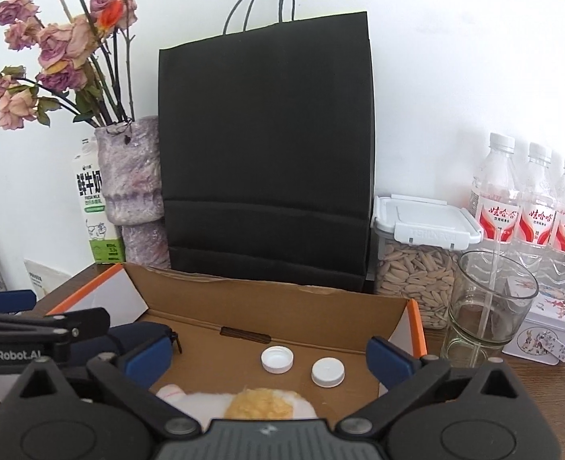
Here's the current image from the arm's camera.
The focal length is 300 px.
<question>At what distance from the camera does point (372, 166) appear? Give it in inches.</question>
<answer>10.6 inches</answer>
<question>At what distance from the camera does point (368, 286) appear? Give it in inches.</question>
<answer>13.2 inches</answer>
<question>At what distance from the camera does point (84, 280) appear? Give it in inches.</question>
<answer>16.8 inches</answer>
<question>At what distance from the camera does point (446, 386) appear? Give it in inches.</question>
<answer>2.8 inches</answer>
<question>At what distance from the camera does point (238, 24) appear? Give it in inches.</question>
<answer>13.8 inches</answer>
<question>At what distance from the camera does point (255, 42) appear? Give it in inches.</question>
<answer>10.5 inches</answer>
